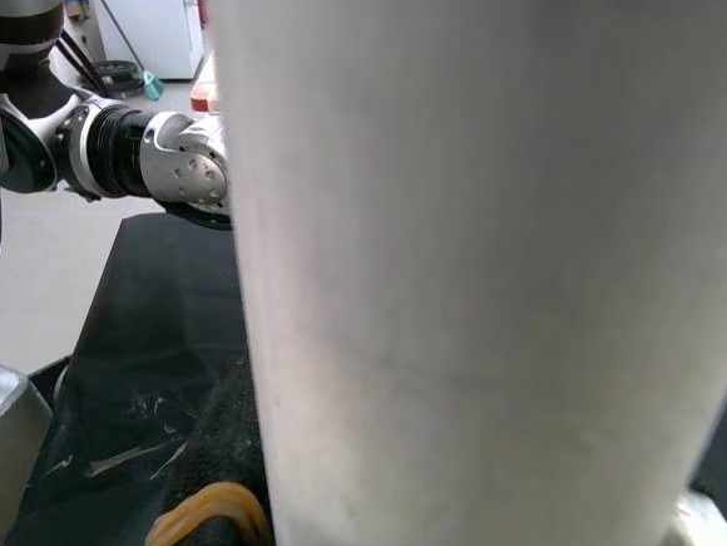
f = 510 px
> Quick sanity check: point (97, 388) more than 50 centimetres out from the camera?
no
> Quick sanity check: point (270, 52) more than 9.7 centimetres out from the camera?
no
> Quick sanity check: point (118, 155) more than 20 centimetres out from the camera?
yes
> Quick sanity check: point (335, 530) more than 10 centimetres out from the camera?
no
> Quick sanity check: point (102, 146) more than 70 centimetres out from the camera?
no
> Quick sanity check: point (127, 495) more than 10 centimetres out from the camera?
yes
